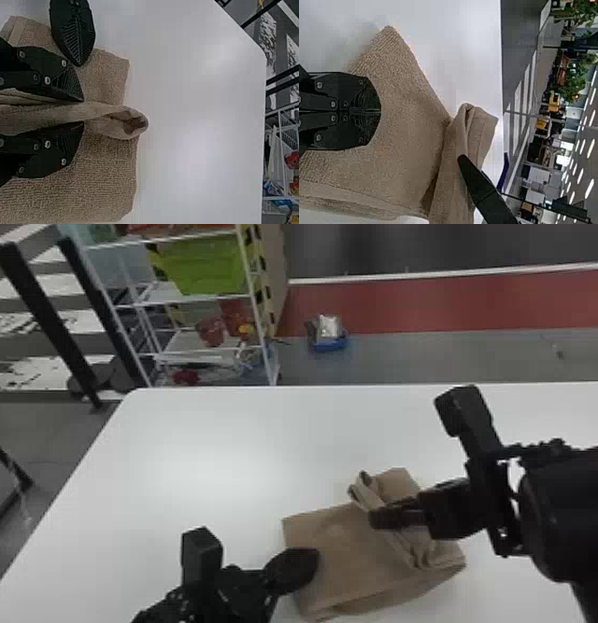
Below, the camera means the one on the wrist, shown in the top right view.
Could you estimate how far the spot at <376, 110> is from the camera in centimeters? 16.9 cm
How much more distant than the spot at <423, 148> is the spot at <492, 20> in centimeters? 20.9 cm
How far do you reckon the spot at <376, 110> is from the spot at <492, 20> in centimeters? 40.3 cm
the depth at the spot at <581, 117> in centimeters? 817.4 cm
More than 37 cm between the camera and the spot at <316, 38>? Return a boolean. false
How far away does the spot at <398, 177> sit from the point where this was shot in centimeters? 23.6 cm
